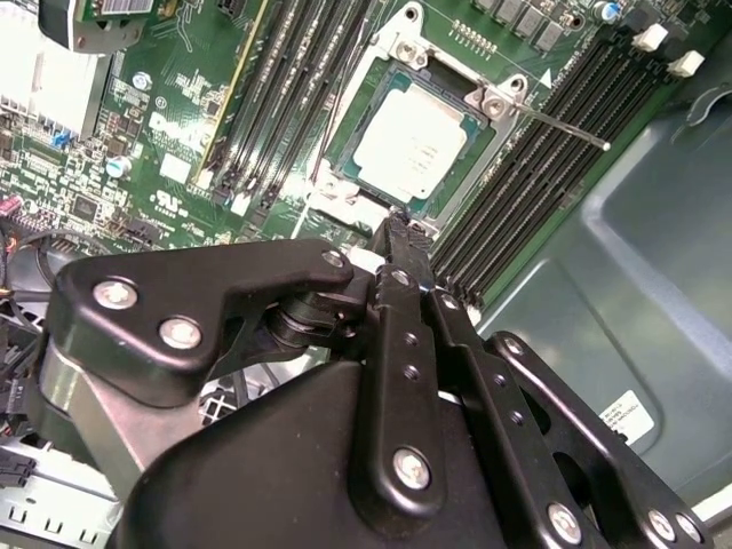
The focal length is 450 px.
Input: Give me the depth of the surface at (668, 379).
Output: roughly 14.6 centimetres
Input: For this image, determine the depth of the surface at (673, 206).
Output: roughly 18.2 centimetres
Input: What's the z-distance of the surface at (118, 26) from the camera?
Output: roughly 15.7 centimetres
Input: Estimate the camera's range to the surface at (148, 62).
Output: roughly 20.1 centimetres
